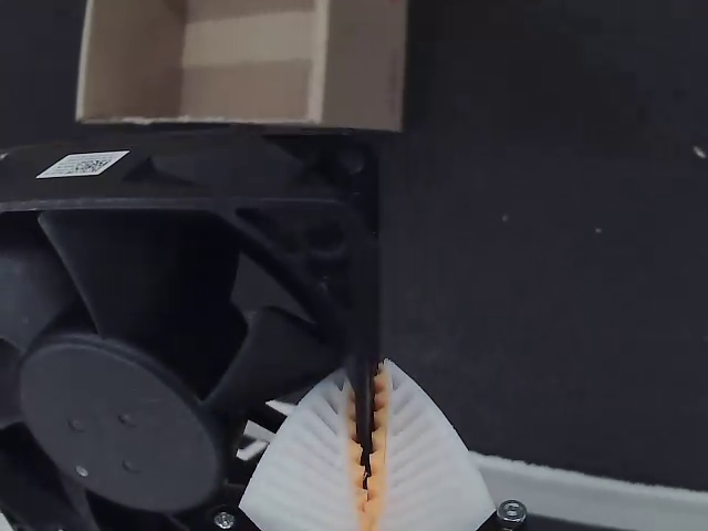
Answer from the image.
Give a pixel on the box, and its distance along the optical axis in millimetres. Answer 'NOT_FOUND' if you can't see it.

(238, 61), 368 millimetres

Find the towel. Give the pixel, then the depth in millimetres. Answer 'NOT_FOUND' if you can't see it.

NOT_FOUND

